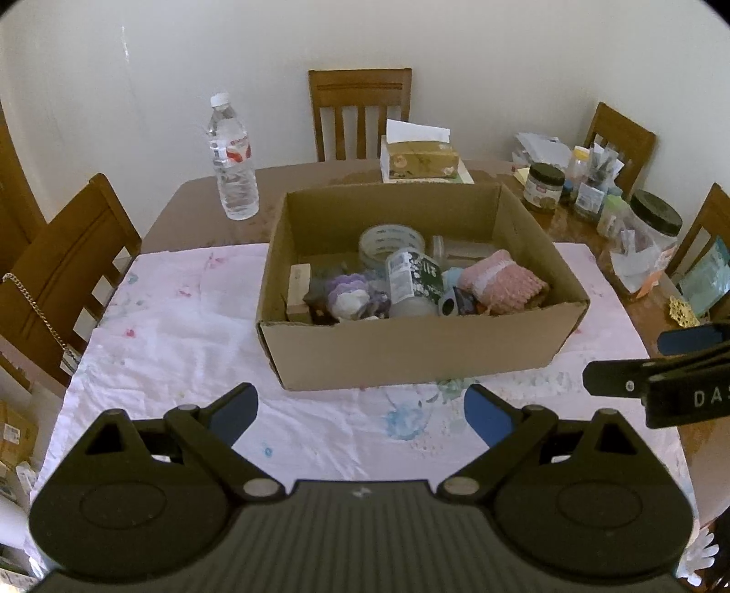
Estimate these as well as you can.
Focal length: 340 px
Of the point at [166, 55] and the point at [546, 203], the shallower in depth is the point at [546, 203].
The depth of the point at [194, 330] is 37.6 cm.
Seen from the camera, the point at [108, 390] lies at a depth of 31.4 cm.
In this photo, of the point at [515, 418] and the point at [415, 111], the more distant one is the point at [415, 111].
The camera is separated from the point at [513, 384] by 32.1 cm.
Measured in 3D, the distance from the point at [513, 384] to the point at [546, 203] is 39.1 cm.
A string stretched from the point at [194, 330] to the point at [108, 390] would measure 13.7 cm.
